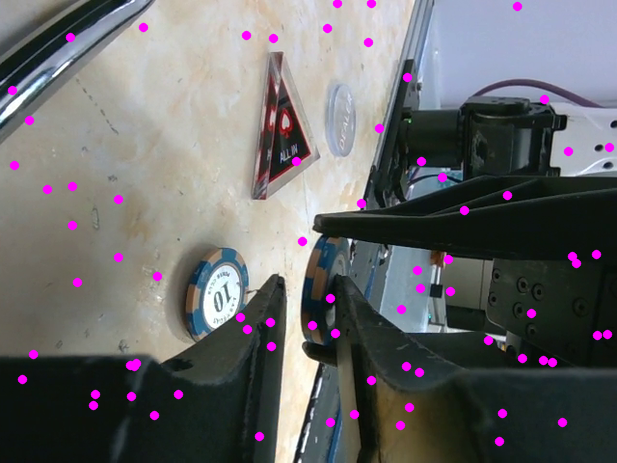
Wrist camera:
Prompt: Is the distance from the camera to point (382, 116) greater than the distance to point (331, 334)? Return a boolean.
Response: True

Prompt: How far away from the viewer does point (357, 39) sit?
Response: 31.9 centimetres

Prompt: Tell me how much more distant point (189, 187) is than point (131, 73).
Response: 2.9 centimetres

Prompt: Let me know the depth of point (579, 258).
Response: 10.8 centimetres

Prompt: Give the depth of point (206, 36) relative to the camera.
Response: 15.6 centimetres

